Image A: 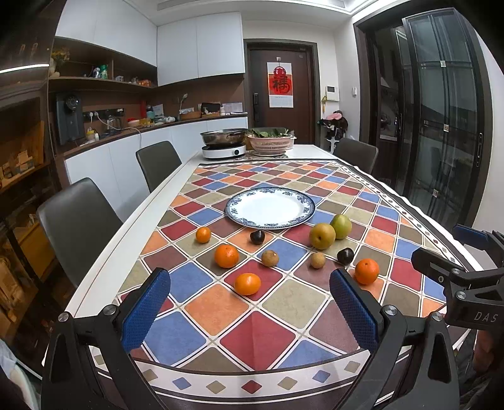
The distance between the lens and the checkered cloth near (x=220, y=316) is 232 millimetres.
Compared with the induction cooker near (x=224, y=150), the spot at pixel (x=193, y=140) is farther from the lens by 1085 millimetres.
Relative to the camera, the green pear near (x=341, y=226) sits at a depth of 336 millimetres.
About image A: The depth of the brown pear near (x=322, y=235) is 316 millimetres.
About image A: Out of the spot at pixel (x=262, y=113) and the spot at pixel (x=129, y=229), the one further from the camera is the spot at pixel (x=262, y=113).
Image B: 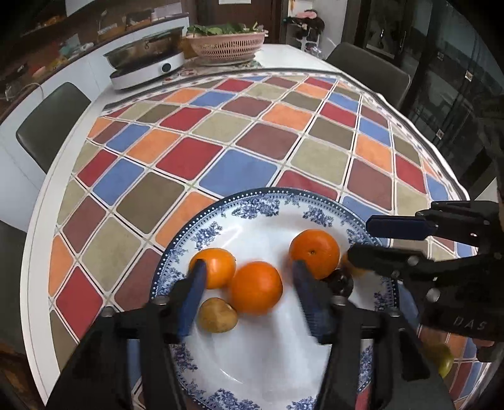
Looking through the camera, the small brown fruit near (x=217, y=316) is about 121 millimetres away.
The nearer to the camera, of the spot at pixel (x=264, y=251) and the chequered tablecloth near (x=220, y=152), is the spot at pixel (x=264, y=251).
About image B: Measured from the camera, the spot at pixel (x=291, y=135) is 256 millimetres away.
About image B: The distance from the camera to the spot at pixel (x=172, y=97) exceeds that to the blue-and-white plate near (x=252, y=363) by 214 millimetres.
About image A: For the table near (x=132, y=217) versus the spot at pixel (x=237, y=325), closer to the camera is the spot at pixel (x=237, y=325).
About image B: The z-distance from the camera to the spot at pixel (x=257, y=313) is 125 millimetres.
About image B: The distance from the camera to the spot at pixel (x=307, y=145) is 246 millimetres.
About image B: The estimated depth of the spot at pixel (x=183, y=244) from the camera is 161 millimetres.
